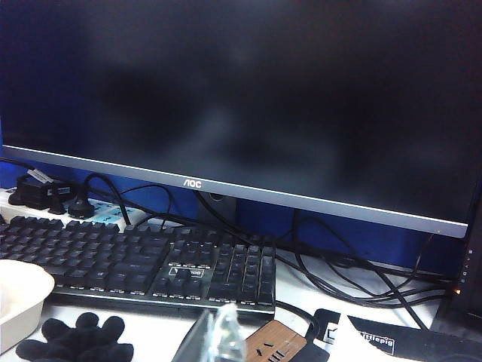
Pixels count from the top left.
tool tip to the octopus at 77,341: 0.257 m.
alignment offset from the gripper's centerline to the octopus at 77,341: Left: 0.136 m / down: 0.187 m.
